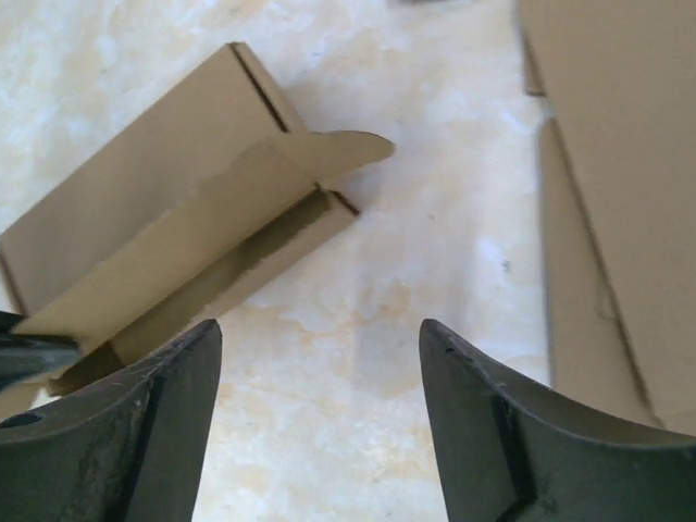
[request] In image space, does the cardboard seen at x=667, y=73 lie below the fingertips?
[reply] No.
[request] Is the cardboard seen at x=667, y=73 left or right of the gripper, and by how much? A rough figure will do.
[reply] Laterally, the cardboard seen at x=667, y=73 lies away from the gripper tips by 15 cm right.
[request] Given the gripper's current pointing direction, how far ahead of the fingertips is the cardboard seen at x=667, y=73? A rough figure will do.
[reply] Ignoring sideways offset, the cardboard seen at x=667, y=73 is ahead of the fingertips along the gripper's pointing direction by 12 cm.
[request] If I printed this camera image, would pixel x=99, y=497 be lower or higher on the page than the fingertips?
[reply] In the camera image, pixel x=99, y=497 appears lower than the fingertips.
